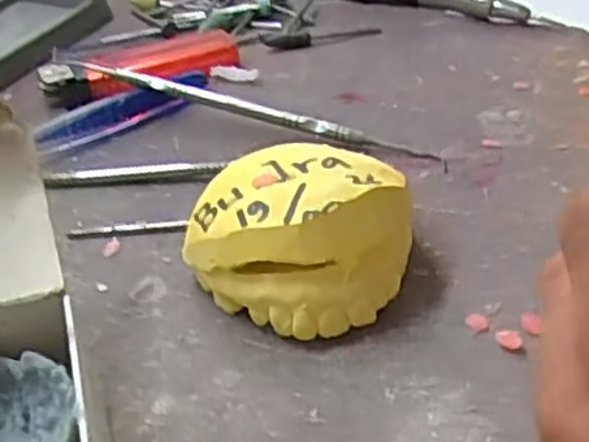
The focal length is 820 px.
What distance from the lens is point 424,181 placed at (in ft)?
0.904

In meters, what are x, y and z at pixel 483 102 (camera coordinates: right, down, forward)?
(0.072, -0.046, 0.312)

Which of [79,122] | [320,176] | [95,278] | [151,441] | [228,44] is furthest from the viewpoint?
[228,44]

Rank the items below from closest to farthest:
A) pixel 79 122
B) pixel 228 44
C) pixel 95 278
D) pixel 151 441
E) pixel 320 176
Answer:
pixel 151 441
pixel 320 176
pixel 95 278
pixel 79 122
pixel 228 44

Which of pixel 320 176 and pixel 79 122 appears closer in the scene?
pixel 320 176

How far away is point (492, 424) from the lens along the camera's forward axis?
192 mm

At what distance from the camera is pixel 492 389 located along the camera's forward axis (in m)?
0.200

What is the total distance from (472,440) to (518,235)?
79 millimetres

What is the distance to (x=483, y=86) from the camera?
32.2cm

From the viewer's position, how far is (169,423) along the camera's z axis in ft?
0.661

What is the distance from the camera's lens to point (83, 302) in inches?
9.51

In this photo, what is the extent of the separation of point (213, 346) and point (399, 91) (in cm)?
14.8

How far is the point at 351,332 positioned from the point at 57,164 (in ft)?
0.467

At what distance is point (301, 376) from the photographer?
0.209m

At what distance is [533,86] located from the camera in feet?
1.050

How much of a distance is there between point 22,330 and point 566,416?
0.397 feet

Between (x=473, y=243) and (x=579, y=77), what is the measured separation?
0.120 metres

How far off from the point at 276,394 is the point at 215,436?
0.018m

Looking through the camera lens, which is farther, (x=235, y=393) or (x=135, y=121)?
(x=135, y=121)

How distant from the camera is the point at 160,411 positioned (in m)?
0.204

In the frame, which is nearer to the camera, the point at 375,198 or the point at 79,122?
the point at 375,198

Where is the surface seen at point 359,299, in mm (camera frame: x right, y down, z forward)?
(17, 21, 215)

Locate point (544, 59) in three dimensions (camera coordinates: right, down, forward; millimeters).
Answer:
(105, -68, 339)
